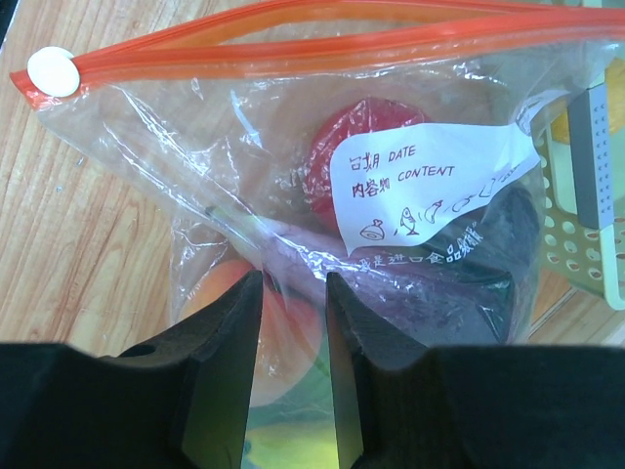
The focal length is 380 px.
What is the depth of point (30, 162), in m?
0.18
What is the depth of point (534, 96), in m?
0.16
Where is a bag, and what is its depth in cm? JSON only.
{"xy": [339, 188], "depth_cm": 14.6}
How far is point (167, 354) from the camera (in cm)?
7.1
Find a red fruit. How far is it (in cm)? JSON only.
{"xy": [372, 114], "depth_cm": 14.0}
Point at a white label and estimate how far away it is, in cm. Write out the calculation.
Position in the image: (406, 180)
Opposite edges: (426, 123), (444, 226)
Span in the image = √((444 - 426)² + (226 - 123)²) = 105 px
True span ≈ 4.4 cm
Distance from the camera = focal length · true span / span in the image = 380 · 4.4 / 105 = 15.9 cm
